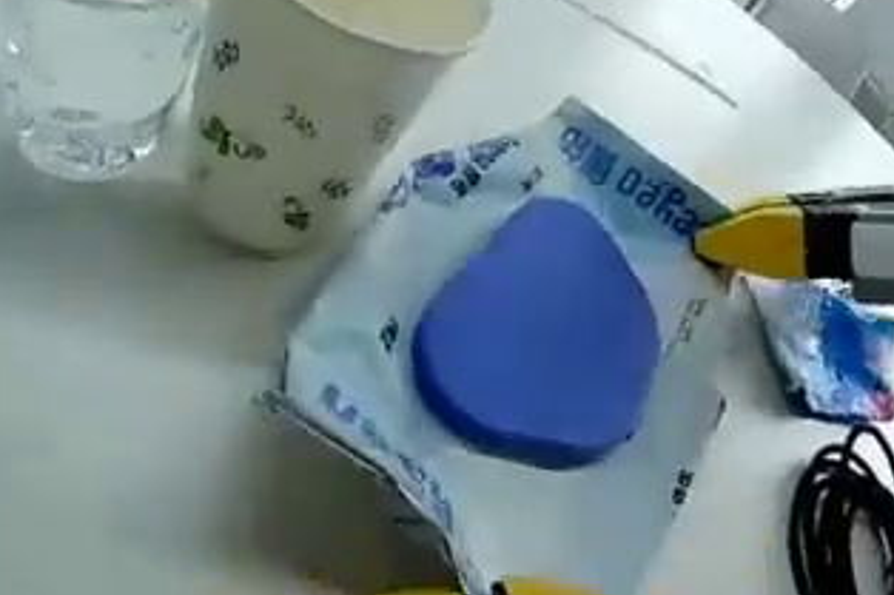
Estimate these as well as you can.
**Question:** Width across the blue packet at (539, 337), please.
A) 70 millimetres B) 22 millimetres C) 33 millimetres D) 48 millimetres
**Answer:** A)

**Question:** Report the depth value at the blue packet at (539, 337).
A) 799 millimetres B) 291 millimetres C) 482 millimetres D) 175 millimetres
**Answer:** D)

